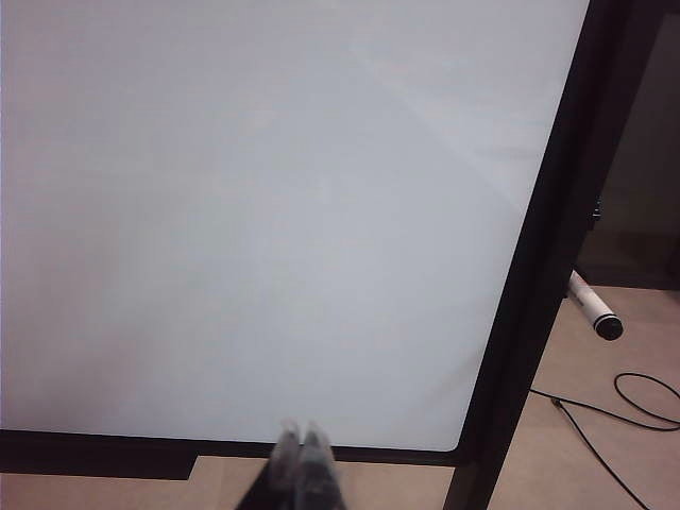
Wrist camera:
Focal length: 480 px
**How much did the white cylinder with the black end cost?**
I can't tell its cost from the photo.

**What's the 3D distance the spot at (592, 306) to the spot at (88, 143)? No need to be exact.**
Taking depth into account, the spot at (592, 306) and the spot at (88, 143) are 328 millimeters apart.

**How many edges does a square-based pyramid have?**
Eight edges

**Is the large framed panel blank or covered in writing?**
The panel is blank, with no writing on it.

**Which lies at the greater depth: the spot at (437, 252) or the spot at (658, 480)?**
Comparing the spot at (658, 480) and the spot at (437, 252), the more distant object is the spot at (658, 480).

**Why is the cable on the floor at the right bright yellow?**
The cable on the floor isn't yellow; it's black.

